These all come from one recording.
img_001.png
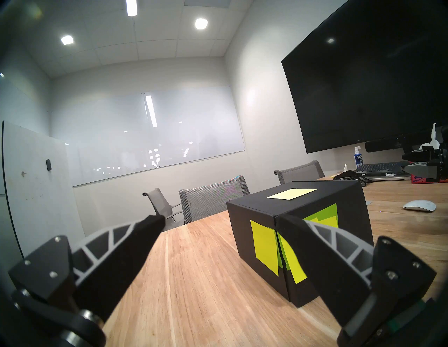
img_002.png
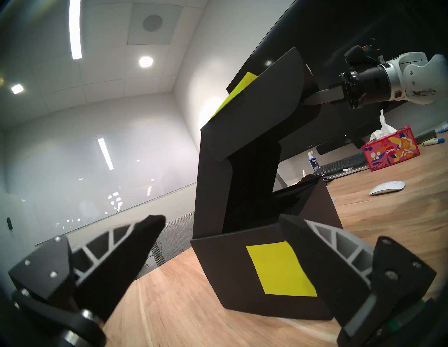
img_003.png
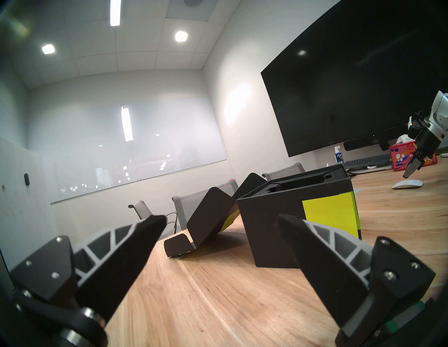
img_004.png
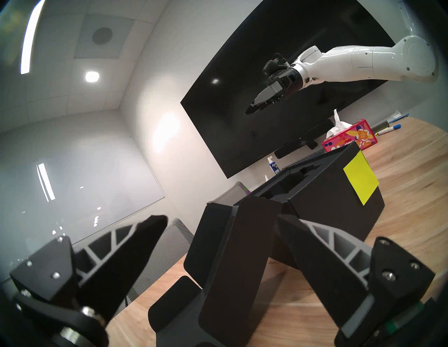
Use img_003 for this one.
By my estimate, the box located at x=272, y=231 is 0.3m from the camera.
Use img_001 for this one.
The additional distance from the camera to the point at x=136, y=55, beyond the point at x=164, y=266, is 1.9m.
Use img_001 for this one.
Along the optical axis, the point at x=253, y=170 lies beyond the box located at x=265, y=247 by 2.6m.
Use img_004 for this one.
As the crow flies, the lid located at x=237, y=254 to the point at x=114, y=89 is 3.1m.
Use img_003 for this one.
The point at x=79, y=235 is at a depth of 2.0m.
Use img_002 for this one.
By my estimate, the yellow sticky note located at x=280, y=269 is 0.2m from the camera.
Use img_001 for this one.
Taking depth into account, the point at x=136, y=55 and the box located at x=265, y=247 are 3.2m apart.
